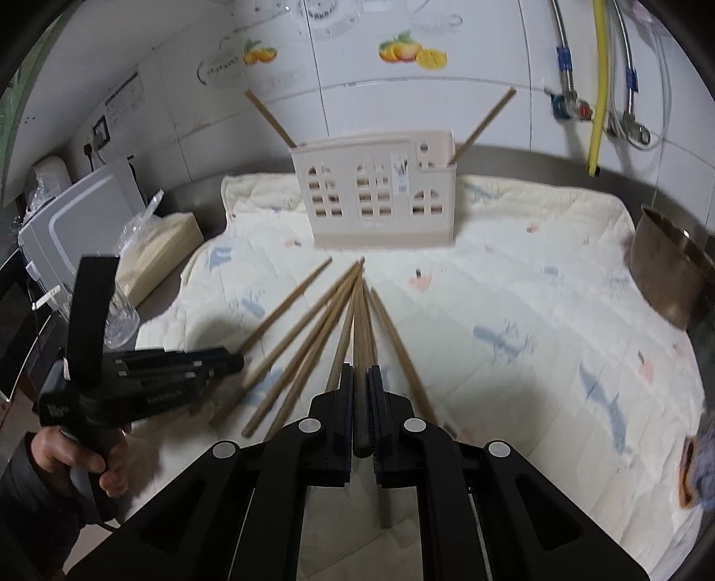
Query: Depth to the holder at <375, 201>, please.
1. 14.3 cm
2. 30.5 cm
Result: 2
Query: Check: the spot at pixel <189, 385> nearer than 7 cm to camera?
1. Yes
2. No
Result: 2
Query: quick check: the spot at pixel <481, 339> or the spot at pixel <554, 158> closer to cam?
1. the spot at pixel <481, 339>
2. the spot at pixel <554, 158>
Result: 1
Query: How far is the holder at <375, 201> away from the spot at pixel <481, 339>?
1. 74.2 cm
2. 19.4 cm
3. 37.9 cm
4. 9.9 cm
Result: 2
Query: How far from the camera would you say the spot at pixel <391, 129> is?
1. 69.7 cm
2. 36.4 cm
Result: 2
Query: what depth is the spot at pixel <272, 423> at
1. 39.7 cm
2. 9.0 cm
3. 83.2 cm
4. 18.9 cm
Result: 4
